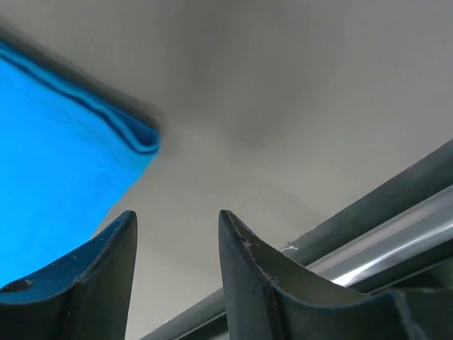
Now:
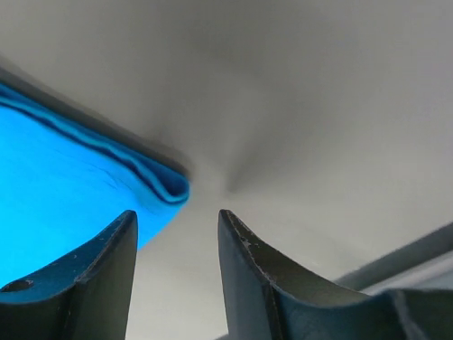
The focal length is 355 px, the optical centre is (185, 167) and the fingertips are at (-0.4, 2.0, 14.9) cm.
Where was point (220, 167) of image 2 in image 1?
[189, 124]
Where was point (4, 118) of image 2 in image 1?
out of view
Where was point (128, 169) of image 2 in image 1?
[101, 119]
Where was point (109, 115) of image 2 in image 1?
[85, 64]
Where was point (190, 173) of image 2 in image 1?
[161, 126]
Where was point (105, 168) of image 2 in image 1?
[78, 119]
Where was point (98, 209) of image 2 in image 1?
[71, 164]
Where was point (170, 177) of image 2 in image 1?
[141, 128]
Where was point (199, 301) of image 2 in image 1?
[168, 270]
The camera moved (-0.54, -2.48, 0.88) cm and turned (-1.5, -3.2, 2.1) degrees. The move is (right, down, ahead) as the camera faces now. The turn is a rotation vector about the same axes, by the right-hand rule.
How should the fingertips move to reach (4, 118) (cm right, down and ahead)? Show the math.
Same point in image 1: out of view, so can't triangulate
Depth ≈ 14.2 cm
Right of the camera = (x - centre x) * depth / focal length = (4 - 185) * 14.2 / 355 = -7.2 cm
Down from the camera = (y - centre y) * depth / focal length = (118 - 167) * 14.2 / 355 = -2.0 cm
From the fingertips = (right, down, depth) - fingertips = (-7.2, -2.0, 14.2) - (-0.4, 2.0, 14.9) = (-6.8, -4.0, -0.7) cm
Between the fingers? no
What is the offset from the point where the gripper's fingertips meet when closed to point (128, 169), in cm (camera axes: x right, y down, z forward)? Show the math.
Same point in image 1: (101, 119)
Lens distortion: small
With the camera's turn undone = (101, 119) rotated by (1.5, 3.2, -2.1) degrees = (120, 113)
Shift in y = 113 - 169 = -56 px
Pixels from centre = 113 - 167 = -54 px
Depth = (focal length * move down - pixels from centre * move ahead) / shift = (355 * (-2.48) - (-54) * 0.88) / (-56) = (-880.4 - (-47.52)) / (-56) = -832.88 / (-56) = 14.9 cm
Right of the camera = (x - centre x) * depth / focal length = (128 - 185) * 14.9 / 355 = -2.4 cm
Down from the camera = (y - centre y) * depth / focal length = (169 - 167) * 14.9 / 355 = 0.1 cm
From the fingertips = (right, down, depth) - fingertips = (-2.4, 0.1, 14.9) - (-0.4, 2.0, 14.9) = (-2.0, -1.9, 0.0) cm
Between the fingers? maybe
